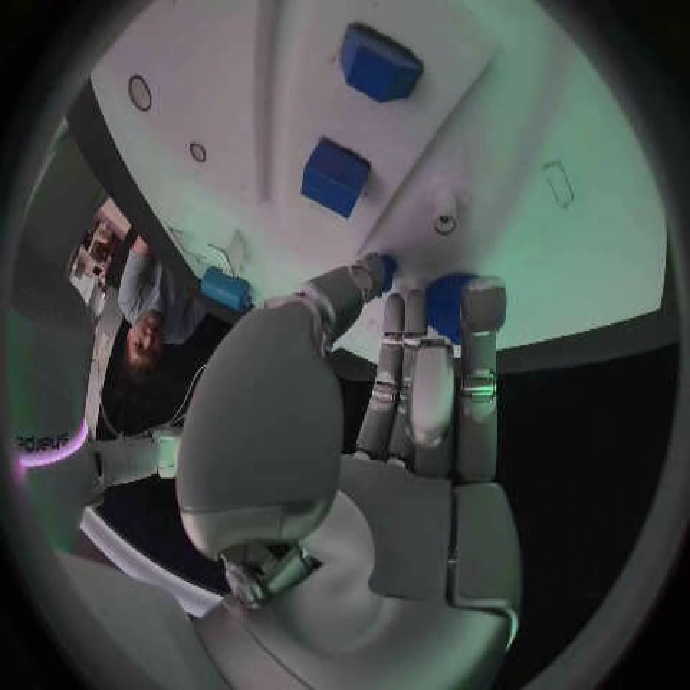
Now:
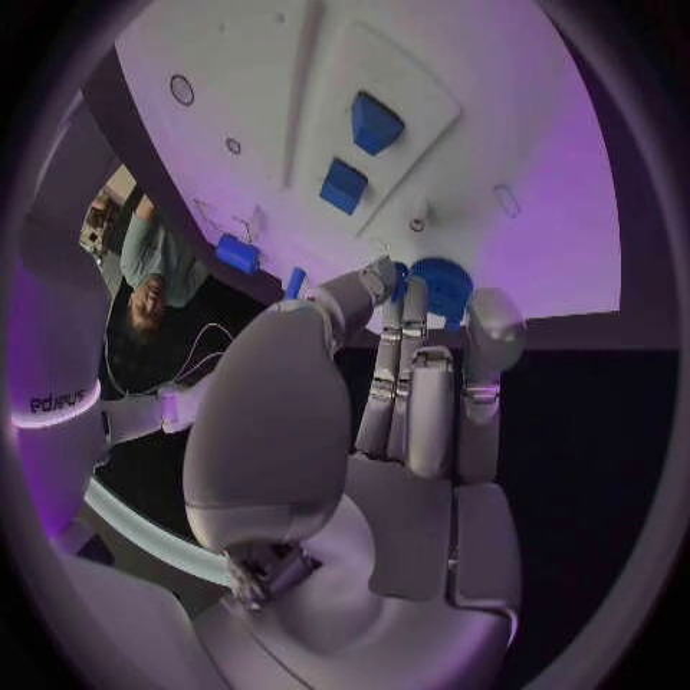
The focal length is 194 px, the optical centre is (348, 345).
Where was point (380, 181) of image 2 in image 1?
[388, 165]
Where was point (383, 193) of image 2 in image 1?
[392, 184]
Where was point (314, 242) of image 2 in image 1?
[306, 268]
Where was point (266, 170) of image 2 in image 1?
[238, 176]
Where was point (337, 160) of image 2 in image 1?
[325, 140]
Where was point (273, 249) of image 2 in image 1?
[263, 281]
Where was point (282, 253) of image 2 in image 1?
[273, 286]
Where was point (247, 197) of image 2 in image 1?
[224, 218]
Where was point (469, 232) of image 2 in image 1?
[507, 233]
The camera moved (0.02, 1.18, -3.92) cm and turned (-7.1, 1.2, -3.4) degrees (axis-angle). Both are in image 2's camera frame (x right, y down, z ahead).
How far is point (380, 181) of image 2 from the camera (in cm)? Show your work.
Match in image 1: (388, 165)
Lens distortion: too large to triangulate
Depth ≈ 9.5 cm
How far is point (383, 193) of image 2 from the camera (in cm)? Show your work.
Match in image 1: (392, 184)
Lens distortion: too large to triangulate
Depth ≈ 10.1 cm
